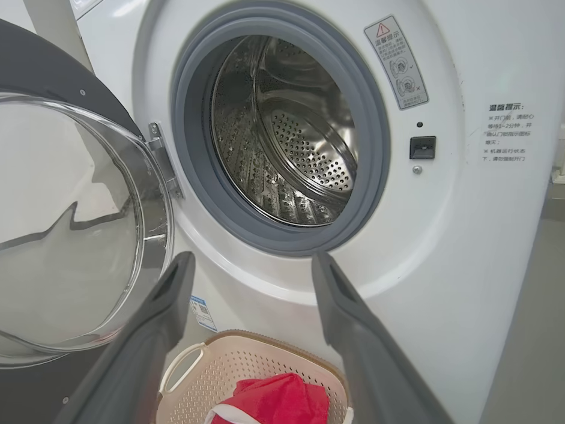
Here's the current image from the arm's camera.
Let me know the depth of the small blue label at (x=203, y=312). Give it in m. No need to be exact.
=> 0.63 m
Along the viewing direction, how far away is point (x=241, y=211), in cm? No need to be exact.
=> 48 cm
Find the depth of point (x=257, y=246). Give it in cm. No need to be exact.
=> 46 cm
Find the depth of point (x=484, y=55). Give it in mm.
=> 222 mm
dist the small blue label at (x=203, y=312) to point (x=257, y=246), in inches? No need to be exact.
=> 11 in
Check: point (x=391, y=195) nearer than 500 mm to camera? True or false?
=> true
